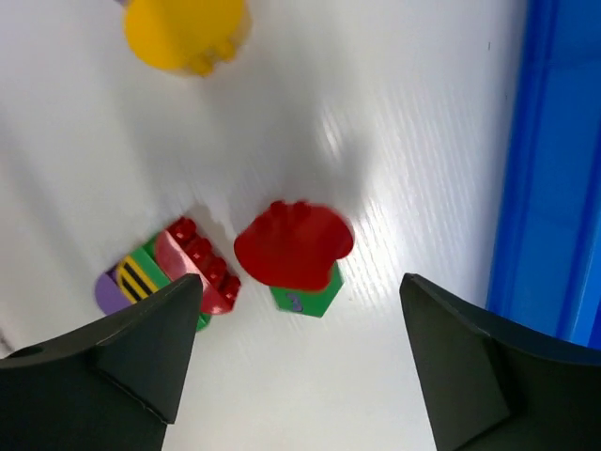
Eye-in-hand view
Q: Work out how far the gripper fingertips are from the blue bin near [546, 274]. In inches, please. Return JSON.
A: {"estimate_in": 5.5}
